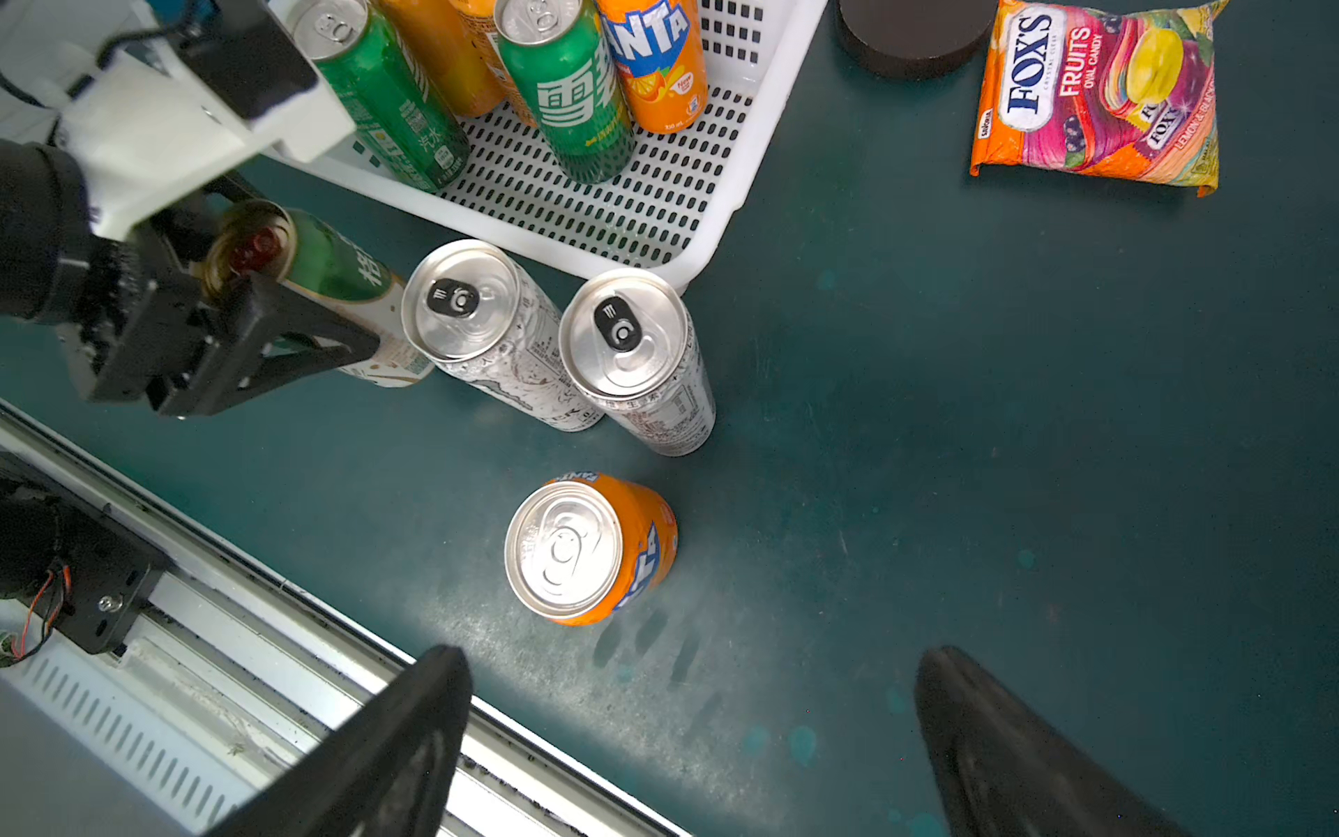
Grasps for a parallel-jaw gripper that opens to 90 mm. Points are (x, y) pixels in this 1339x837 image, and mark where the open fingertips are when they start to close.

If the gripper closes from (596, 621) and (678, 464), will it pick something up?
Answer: No

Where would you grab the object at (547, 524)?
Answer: [[529, 490], [663, 600]]

